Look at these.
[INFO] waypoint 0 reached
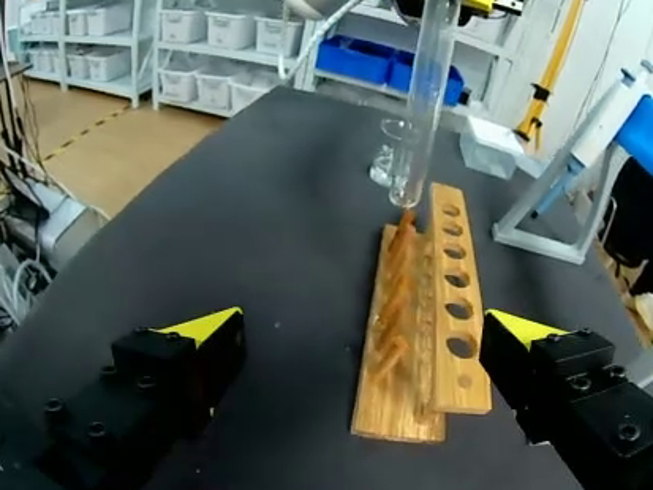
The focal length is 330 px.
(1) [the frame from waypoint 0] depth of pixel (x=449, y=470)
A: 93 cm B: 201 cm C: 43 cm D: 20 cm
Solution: D
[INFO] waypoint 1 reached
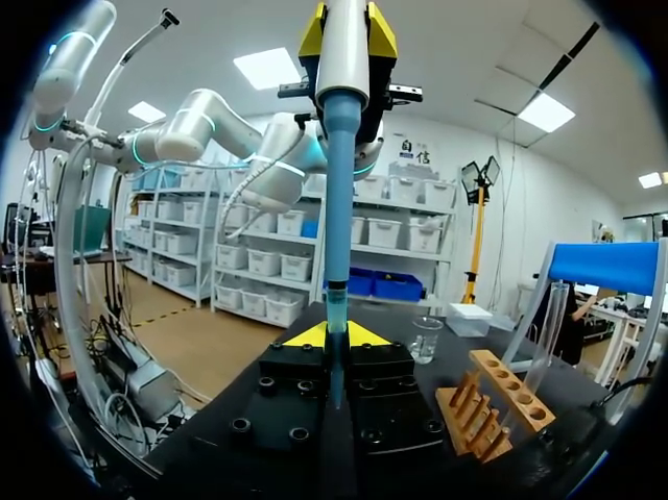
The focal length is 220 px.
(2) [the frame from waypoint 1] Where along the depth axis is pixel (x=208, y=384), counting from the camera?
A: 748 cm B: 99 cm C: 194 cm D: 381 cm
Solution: B
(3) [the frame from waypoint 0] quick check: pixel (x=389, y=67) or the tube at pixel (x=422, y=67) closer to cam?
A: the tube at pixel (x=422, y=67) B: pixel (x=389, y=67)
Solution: A
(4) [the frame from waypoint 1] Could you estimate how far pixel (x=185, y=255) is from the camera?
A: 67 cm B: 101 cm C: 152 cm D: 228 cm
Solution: D
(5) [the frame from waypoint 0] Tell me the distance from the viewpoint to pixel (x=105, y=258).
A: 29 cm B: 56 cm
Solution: A
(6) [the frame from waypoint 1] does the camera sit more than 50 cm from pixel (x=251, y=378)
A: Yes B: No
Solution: B
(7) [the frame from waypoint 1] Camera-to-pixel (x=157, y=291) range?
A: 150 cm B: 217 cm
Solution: B
